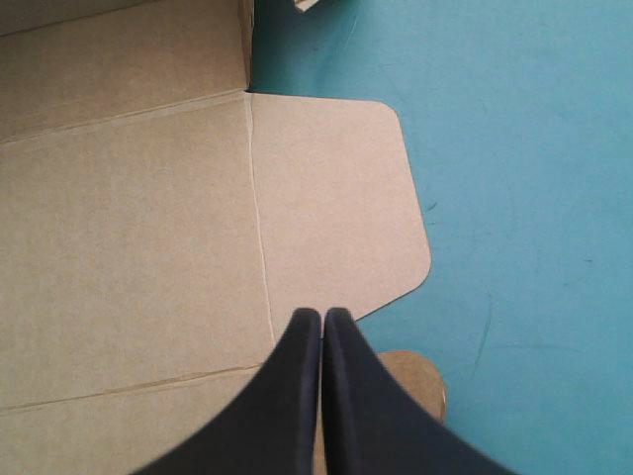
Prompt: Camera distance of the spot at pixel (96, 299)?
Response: 30.0 cm.

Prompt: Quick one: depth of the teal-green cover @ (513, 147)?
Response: 29.6 cm.

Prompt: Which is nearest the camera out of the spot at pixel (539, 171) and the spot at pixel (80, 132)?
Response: The spot at pixel (539, 171).

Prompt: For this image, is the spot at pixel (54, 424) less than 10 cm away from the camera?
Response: Nope.

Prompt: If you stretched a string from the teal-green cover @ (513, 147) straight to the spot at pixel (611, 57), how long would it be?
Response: 8.7 cm.

